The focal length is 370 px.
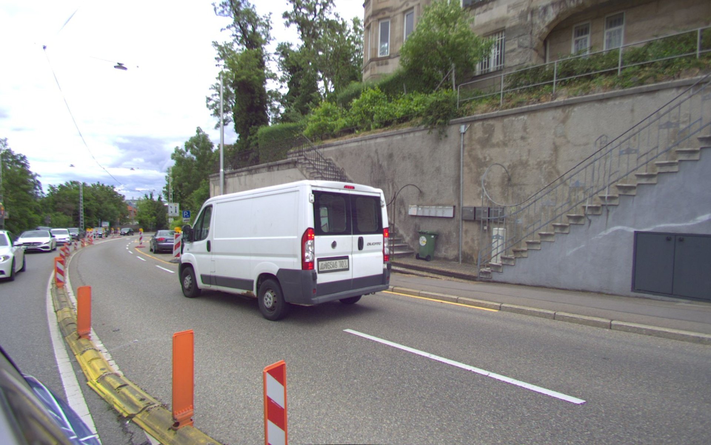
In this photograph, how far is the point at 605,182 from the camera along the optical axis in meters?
8.36

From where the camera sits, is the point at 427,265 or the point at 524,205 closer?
the point at 427,265

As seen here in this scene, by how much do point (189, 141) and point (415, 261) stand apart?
26.1 m

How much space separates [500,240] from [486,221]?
0.94 meters

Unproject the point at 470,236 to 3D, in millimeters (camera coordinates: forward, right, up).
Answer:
(10850, 3539, -437)

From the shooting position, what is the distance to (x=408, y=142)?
1248 cm

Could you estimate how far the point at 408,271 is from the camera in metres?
5.84

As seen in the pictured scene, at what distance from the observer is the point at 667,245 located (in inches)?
255

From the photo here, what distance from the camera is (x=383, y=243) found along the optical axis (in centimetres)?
538

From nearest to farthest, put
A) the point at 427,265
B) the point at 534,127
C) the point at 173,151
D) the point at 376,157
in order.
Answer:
1. the point at 427,265
2. the point at 534,127
3. the point at 376,157
4. the point at 173,151

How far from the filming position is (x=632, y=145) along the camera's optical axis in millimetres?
7939

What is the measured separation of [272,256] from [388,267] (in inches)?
71.8

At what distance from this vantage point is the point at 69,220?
66.1 metres

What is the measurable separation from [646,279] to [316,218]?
6108mm

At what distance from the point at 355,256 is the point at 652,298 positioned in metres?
5.48

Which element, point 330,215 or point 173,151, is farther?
point 173,151

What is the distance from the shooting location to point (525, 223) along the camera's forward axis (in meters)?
9.71

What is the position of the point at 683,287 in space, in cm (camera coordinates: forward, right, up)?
(633, 572, -111)

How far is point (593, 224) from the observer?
23.9 feet

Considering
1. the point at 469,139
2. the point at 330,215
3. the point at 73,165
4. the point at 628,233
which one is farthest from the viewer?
the point at 73,165

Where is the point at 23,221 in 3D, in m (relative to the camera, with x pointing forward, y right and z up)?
(43.15, -38.18, 0.00)

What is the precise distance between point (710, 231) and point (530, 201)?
12.4 feet

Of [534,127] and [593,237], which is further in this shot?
[534,127]
